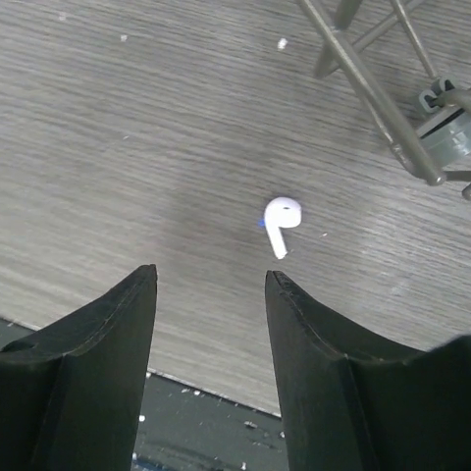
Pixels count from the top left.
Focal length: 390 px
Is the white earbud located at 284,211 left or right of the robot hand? Right.
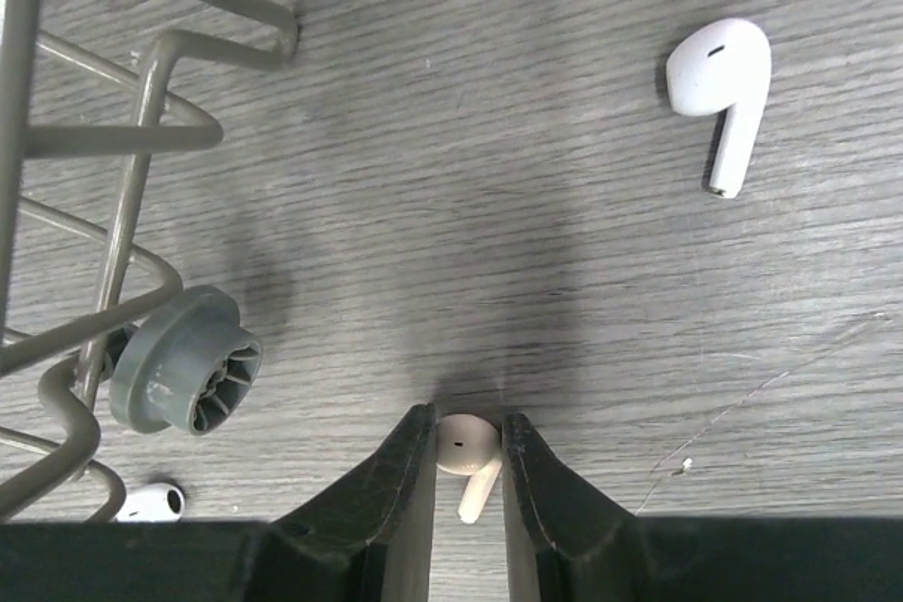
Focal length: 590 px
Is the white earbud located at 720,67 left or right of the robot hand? Right.
